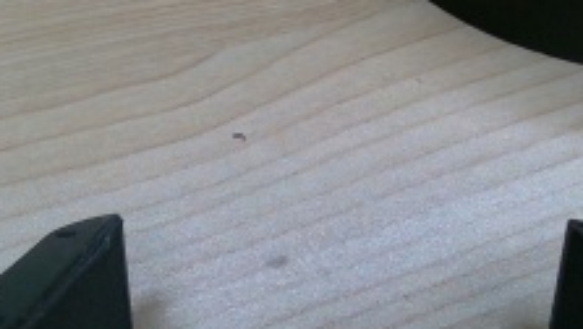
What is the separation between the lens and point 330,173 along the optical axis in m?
0.12

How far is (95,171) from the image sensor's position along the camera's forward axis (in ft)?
0.40

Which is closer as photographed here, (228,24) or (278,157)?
(278,157)

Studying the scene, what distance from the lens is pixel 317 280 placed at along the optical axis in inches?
4.31

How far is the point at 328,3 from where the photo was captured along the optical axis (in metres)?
0.15

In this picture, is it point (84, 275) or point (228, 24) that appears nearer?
point (84, 275)

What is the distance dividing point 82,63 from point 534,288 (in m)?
0.11

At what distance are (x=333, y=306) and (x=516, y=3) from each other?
8.4 centimetres

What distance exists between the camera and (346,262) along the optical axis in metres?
0.11

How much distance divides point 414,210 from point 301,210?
0.077 ft

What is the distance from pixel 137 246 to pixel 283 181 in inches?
1.31

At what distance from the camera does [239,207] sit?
0.386 feet

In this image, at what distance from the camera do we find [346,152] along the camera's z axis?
126mm

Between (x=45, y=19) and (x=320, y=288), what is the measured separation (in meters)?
0.10

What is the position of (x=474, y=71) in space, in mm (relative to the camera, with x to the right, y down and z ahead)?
(45, -22, 141)

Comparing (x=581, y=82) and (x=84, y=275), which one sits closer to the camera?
(x=84, y=275)

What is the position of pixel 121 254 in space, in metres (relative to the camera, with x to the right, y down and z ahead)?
(-0.026, 0.014, 0.086)

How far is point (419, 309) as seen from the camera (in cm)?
10.7

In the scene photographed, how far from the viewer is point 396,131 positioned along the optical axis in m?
0.13

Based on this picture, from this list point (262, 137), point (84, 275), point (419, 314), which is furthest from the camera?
point (262, 137)

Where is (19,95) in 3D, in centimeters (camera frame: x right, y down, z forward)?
(-6.3, -1.6, 13.2)

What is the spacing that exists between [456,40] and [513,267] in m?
0.06

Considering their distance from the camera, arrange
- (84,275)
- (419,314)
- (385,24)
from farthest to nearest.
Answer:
(385,24), (419,314), (84,275)
